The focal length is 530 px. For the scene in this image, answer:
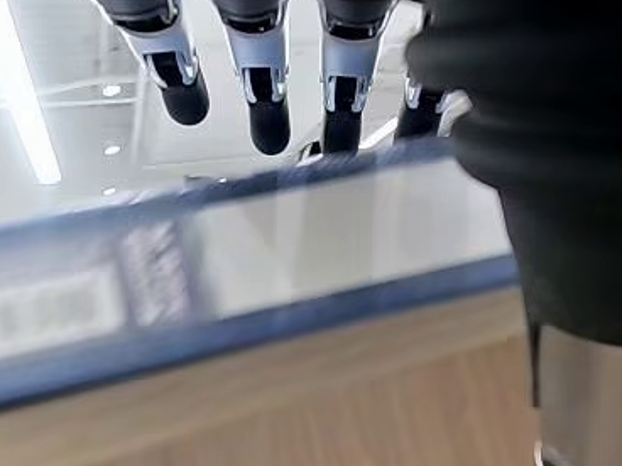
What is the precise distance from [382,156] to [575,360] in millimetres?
87

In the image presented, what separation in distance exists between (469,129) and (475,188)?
0.09 meters

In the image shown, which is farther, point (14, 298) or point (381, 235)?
point (381, 235)

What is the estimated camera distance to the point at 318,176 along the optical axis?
0.14m

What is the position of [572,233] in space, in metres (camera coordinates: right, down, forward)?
(0.030, 0.000, 0.062)

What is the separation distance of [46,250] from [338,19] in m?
0.09

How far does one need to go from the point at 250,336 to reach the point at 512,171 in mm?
86

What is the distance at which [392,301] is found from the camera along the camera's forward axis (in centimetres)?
14.1

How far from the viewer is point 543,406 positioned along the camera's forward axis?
0.08 m

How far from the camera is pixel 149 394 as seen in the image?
12.5cm

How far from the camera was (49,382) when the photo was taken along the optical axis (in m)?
0.12

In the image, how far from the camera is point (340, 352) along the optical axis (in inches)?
5.38

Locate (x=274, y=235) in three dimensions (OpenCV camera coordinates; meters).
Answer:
(-0.009, 0.001, 0.136)

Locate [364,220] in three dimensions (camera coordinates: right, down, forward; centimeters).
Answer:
(1.4, -0.3, 14.4)

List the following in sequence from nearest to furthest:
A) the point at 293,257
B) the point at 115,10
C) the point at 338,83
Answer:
the point at 115,10 → the point at 293,257 → the point at 338,83

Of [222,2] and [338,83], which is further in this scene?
[338,83]

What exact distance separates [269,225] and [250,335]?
2.9 cm

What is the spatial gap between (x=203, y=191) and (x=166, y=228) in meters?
0.01

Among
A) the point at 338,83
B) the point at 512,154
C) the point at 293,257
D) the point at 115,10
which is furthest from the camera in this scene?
the point at 338,83

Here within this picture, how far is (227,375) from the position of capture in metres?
0.13

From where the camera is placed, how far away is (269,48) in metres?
0.15

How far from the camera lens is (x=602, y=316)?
0.07 meters
